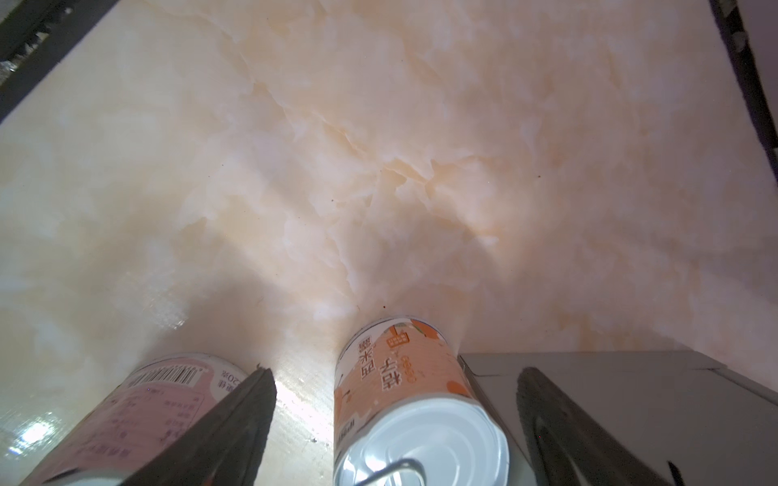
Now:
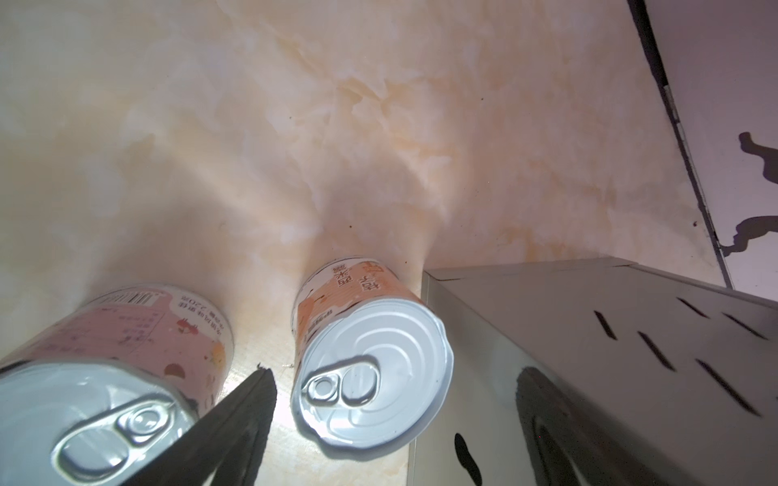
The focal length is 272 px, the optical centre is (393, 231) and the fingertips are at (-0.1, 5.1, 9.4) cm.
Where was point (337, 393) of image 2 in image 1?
out of view
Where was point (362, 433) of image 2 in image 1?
out of view
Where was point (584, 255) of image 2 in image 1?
[654, 346]
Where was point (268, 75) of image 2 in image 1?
[314, 160]
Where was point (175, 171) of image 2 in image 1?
[222, 250]
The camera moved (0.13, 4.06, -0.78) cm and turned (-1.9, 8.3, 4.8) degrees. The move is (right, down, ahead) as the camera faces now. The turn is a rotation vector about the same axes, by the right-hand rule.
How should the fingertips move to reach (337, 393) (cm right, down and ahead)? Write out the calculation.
Same point in image 1: out of view, so can't triangulate
Depth by eye ≈ 11.5 cm
Right of the camera ≈ -2.4 cm
Down from the camera ≈ 6.4 cm
From the fingertips = (right, down, depth) - fingertips = (-2.4, 6.4, 11.5) - (-0.1, 5.1, 9.4) = (-2.3, 1.3, 2.1) cm
Would closing now pinch that exact spot? no
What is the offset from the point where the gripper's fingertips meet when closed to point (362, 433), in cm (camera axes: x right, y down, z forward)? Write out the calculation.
Same point in image 1: out of view, so can't triangulate
Depth by eye ≈ 12.0 cm
Right of the camera ≈ -1.4 cm
Down from the camera ≈ 8.4 cm
From the fingertips = (right, down, depth) - fingertips = (-1.4, 8.4, 12.0) - (-0.1, 5.1, 9.4) = (-1.3, 3.3, 2.6) cm
Would closing now pinch that exact spot? no
